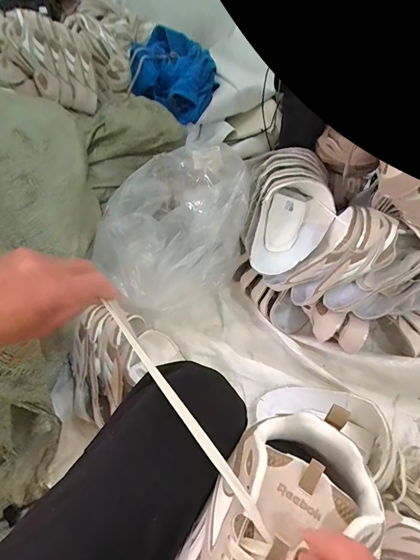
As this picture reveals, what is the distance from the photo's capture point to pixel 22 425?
0.556 metres

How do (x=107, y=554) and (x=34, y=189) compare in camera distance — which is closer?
(x=107, y=554)

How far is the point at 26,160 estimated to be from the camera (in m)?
0.534

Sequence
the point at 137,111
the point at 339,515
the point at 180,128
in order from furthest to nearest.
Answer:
the point at 180,128, the point at 137,111, the point at 339,515

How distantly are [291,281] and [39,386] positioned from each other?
18.93 inches

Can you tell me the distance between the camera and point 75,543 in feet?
0.811

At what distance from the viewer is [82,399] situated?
61.7 centimetres

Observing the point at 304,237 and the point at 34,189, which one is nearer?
the point at 34,189

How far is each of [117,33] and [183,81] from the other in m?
0.284

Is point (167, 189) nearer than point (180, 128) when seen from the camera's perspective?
Yes

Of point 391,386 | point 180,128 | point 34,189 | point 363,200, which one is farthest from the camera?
point 180,128

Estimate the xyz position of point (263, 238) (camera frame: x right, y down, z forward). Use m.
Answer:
(0.117, -0.090, 0.728)

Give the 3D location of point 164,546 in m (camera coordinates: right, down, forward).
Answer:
(-0.036, 0.212, 0.264)

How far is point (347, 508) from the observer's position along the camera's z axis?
0.817 feet

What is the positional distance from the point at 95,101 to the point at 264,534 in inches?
46.28

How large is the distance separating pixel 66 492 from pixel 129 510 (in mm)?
53

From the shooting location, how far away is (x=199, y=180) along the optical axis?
0.818 meters

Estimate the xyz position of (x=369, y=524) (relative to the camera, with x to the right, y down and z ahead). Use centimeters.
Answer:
(10.8, 16.7, 22.7)

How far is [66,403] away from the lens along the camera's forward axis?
639 mm

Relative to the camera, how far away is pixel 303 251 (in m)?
0.707

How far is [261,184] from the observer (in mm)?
736

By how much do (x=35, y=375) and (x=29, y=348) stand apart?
0.043m

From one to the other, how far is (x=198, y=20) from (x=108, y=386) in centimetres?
145.0
